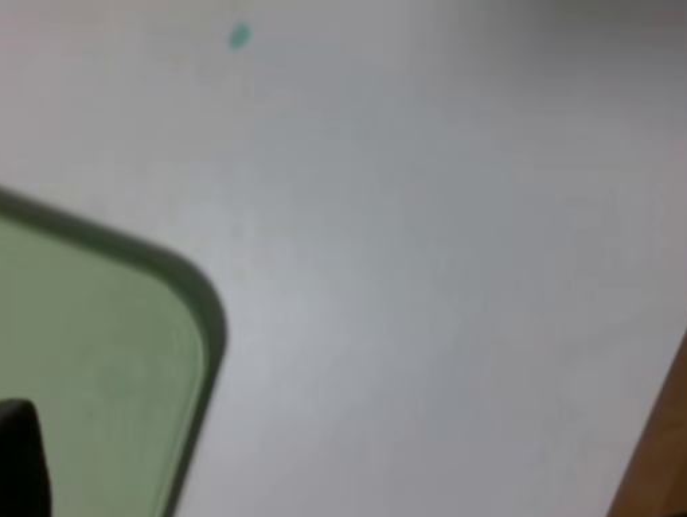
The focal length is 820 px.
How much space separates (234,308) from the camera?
32.0cm

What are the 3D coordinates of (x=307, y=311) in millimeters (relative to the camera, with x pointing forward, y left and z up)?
(316, 14, -21)

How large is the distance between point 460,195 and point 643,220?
0.209 ft

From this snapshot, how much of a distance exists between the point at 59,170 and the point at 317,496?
165 millimetres

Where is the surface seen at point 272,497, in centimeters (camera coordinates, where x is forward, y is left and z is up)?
(33.9, 2.9, -9.8)

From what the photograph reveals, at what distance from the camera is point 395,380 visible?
0.318 meters

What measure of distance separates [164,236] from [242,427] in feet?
0.274

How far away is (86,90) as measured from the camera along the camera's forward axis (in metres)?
0.306

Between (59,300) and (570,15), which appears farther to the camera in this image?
(59,300)

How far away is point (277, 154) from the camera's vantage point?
30.2 cm

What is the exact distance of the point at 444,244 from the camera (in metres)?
0.301

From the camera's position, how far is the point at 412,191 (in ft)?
0.977

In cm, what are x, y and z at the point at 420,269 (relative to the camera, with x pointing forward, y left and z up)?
(30.5, -2.9, -0.4)

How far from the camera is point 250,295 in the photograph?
1.041 feet

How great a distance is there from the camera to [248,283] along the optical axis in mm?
316

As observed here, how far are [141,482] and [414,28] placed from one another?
0.213m

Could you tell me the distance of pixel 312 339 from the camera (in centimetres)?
31.8

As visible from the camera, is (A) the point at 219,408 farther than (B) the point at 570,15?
Yes

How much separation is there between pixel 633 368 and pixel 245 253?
150mm

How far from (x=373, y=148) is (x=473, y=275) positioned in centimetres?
6.0

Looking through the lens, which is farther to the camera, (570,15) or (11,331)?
(11,331)
